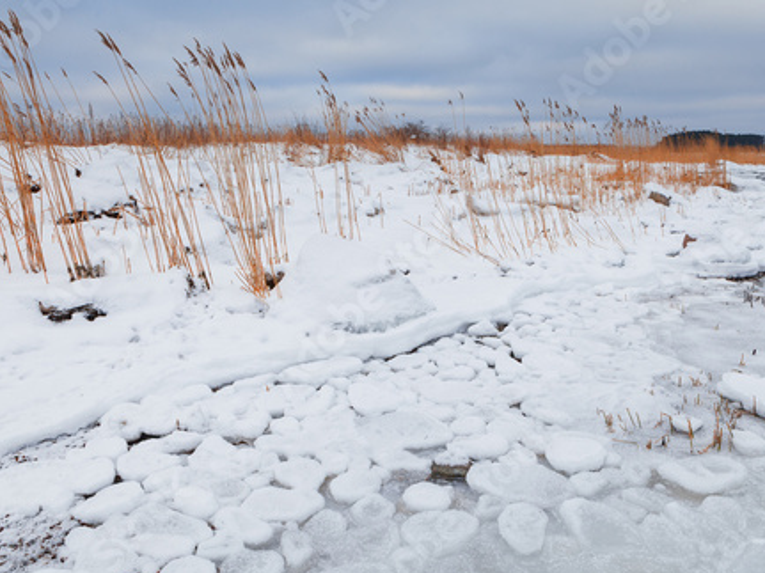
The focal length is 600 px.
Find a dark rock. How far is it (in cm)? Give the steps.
Location: (70, 313)
Edge pixels: (39, 311), (105, 313)
Size in pixels = √((105 − 39)² + (313 − 311)²) = 66 px
Physical size ≈ 43.2 cm
Distance from the camera = focal length × physical size ÷ size in pixels = 600 × 43.2 ÷ 66 = 392.7 cm
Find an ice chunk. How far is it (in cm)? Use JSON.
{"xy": [47, 485], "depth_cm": 252.6}
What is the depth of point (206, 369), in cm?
352.1
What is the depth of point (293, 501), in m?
2.448
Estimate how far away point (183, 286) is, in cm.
442.5
